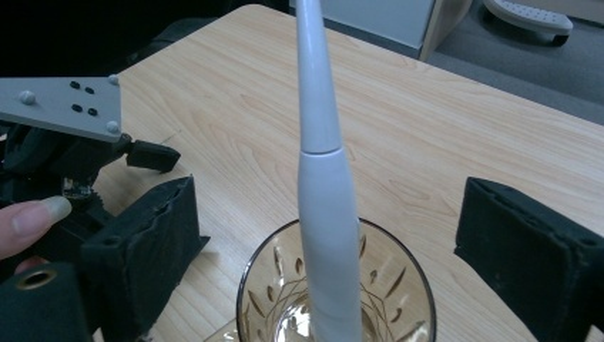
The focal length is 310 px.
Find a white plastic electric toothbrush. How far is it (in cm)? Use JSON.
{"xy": [325, 188], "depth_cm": 11.1}
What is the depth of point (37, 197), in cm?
16.9
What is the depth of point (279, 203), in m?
0.267
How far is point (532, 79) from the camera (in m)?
1.240
